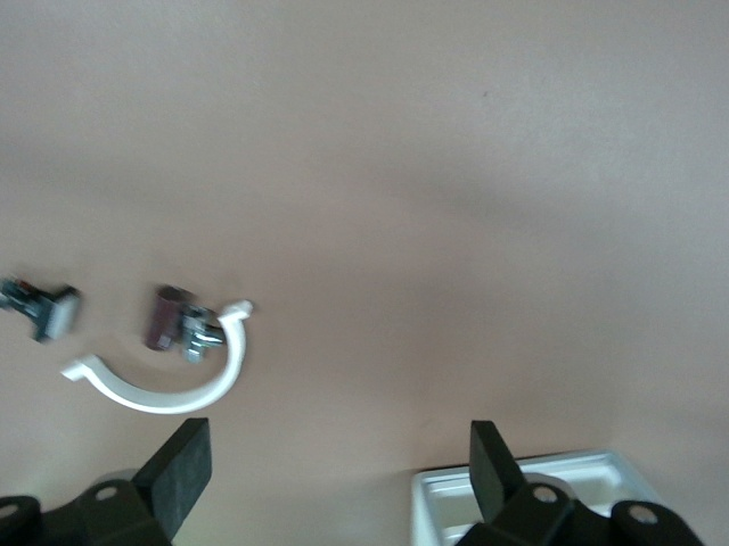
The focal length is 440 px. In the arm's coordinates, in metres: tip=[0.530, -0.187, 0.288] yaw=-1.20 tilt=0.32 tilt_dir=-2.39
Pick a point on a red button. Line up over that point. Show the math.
Red button: pixel (174, 321)
Going straight down, the gripper lands at: (319, 231)
Offset right in the picture ≈ -0.147 m
Offset up in the picture ≈ -0.077 m
Picture right, in the arm's axes = (cos(yaw), sin(yaw)) = (cos(-1.20), sin(-1.20)) = (0.362, -0.932)
Picture up, in the arm's axes = (-sin(yaw), cos(yaw)) = (0.932, 0.362)
Move = offset right * picture right + offset up * picture up = -0.147 * (0.362, -0.932) + (-0.077) * (0.932, 0.362) = (-0.125, 0.109) m
Goal = tip + move = (0.530, -0.187) + (-0.125, 0.109) = (0.405, -0.078) m
Length of the move = sqrt((-0.125)^2 + 0.109^2) = 0.166 m
Lined up before moving (within 0.02 m)? 0.166 >= 0.02, so no
